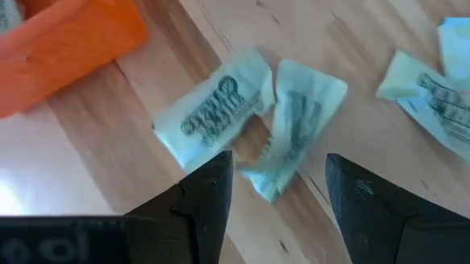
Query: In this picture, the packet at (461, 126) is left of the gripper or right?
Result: My answer: right.
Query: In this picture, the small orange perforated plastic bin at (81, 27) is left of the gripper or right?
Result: My answer: left.
